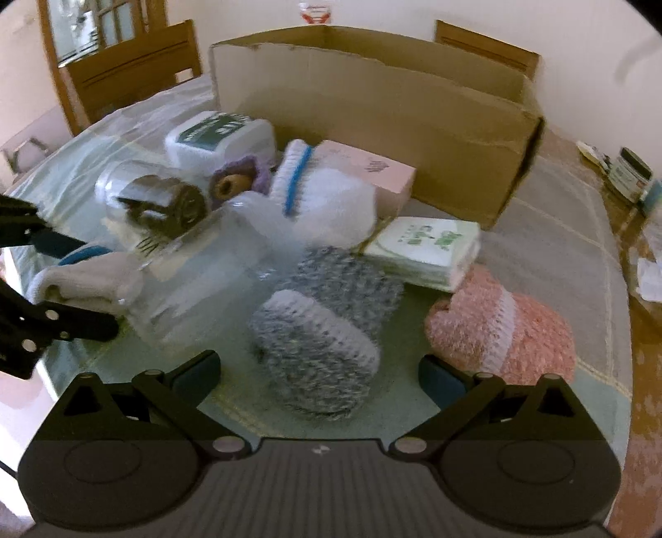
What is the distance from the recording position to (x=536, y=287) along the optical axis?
18.0 centimetres

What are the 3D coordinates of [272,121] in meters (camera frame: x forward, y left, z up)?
(0.242, 0.046, 0.144)

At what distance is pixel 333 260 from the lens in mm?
142

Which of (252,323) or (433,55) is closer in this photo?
(252,323)

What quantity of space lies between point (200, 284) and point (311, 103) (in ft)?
0.53

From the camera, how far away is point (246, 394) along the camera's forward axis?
133 millimetres

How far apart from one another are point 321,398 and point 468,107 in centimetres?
18.2

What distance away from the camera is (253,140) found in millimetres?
214

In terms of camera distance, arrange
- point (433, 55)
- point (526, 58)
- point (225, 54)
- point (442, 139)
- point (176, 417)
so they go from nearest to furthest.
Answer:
point (176, 417)
point (442, 139)
point (225, 54)
point (433, 55)
point (526, 58)

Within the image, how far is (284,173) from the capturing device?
0.18 m

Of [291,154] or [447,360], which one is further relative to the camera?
[291,154]

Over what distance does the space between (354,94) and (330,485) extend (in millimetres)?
220

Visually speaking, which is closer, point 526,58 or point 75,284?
point 75,284

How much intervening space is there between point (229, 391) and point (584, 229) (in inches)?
13.65

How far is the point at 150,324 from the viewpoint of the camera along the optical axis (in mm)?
142

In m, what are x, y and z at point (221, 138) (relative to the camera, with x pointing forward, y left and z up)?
(0.200, 0.077, 0.108)

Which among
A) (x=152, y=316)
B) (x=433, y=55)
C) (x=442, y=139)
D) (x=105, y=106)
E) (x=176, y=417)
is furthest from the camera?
(x=105, y=106)

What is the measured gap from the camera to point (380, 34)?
0.957ft

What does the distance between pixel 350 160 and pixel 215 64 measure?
0.17 m

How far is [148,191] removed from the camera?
0.550ft

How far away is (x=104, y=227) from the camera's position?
201 millimetres

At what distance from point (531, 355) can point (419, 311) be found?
6.9 cm

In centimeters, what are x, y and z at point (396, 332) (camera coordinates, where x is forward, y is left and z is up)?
(15.7, -3.8, -2.6)
